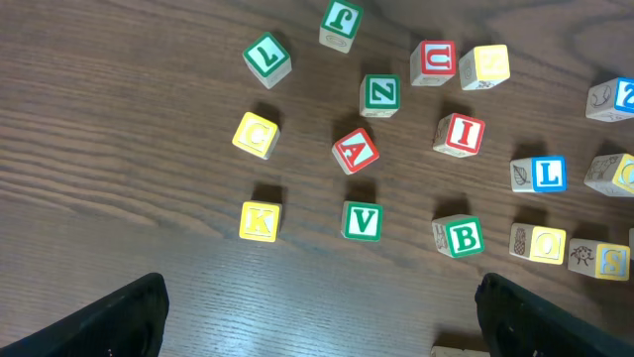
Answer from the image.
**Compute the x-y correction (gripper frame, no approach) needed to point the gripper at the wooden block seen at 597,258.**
In the gripper's frame, pointing the fingers straight at the wooden block seen at 597,258 calls for a shift of 0.241 m to the right and 0.110 m down.

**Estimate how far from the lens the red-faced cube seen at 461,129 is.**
The estimated depth of the red-faced cube seen at 461,129 from the camera is 0.274 m.

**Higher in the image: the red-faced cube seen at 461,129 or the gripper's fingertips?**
The red-faced cube seen at 461,129 is higher in the image.

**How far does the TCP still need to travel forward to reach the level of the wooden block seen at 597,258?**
Along where the gripper points, the separation between its tips and the wooden block seen at 597,258 is 0.146 m.

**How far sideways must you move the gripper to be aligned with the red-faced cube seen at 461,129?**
Measured sideways from the fingers, the position of the red-faced cube seen at 461,129 is 0.122 m to the right.

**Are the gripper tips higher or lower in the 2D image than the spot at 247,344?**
The gripper tips are higher in the 2D image.

